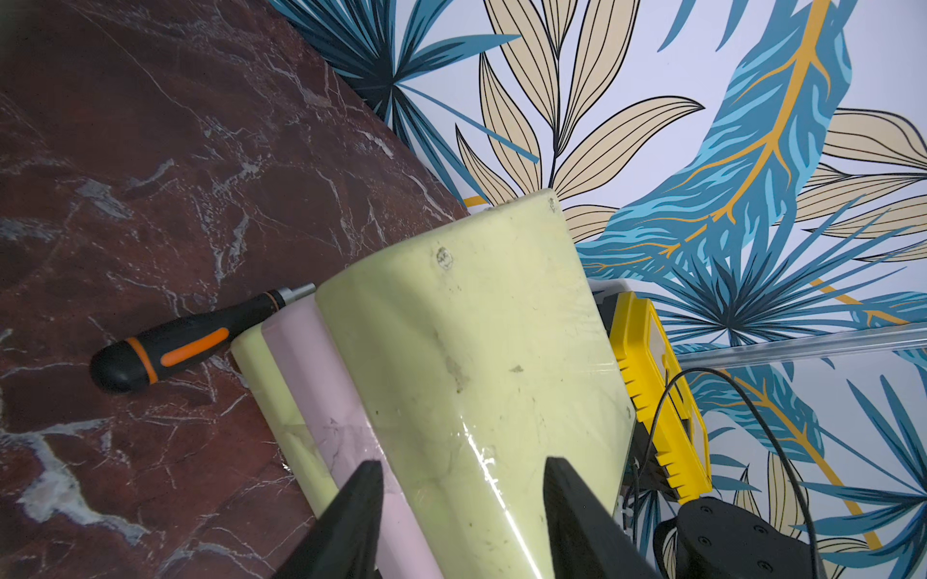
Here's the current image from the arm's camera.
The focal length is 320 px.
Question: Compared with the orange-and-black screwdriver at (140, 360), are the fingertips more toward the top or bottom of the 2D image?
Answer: Bottom.

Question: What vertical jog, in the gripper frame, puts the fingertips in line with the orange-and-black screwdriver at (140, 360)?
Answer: 43 mm down.

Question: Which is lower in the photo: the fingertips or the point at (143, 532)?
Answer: The point at (143, 532).

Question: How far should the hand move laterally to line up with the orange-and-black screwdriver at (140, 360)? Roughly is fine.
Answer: 205 mm to the left.

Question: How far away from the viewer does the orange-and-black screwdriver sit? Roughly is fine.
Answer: 206 mm.

